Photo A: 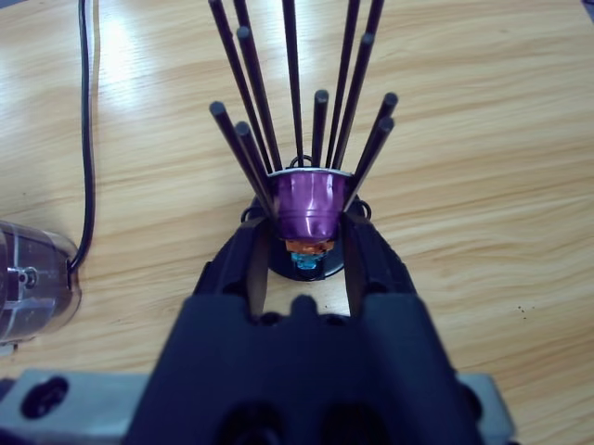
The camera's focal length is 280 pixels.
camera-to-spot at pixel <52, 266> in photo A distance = 22.5cm
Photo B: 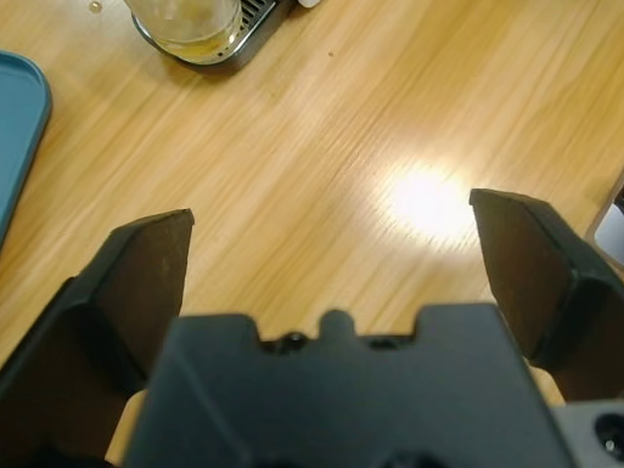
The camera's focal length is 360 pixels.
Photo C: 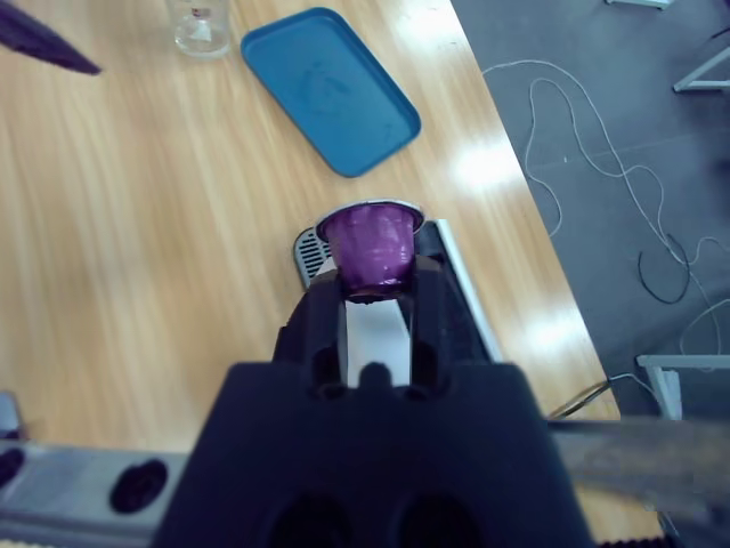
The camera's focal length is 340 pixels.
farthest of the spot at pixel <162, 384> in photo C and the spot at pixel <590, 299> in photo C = The spot at pixel <590, 299> in photo C
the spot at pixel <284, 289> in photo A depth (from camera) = 25.4cm
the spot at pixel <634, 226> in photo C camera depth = 178.5cm
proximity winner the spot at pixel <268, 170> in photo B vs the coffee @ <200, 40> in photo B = The coffee @ <200, 40> in photo B
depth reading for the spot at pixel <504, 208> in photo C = 53.0cm
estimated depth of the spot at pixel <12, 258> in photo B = 25.3cm
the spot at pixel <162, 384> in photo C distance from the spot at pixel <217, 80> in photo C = 37.0cm
